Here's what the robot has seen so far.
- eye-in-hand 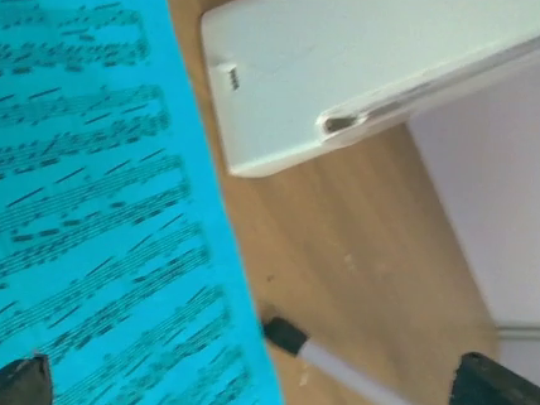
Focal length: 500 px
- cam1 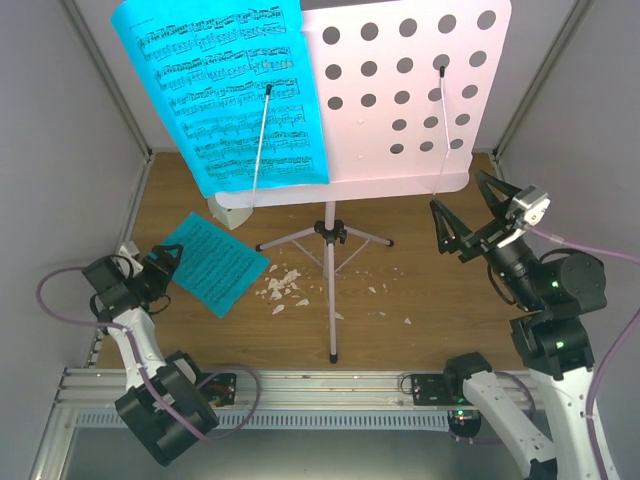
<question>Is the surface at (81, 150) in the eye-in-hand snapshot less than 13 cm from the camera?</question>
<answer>No</answer>
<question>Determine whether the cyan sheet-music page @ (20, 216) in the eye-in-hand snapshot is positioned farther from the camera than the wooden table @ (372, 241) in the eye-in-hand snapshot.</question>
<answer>No</answer>
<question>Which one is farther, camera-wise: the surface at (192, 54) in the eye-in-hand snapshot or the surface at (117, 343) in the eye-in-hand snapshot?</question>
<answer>The surface at (192, 54) in the eye-in-hand snapshot</answer>
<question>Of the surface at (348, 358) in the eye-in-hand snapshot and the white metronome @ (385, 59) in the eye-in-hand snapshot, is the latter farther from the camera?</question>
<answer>No</answer>
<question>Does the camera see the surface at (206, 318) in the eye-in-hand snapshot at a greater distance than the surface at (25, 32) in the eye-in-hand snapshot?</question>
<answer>Yes</answer>
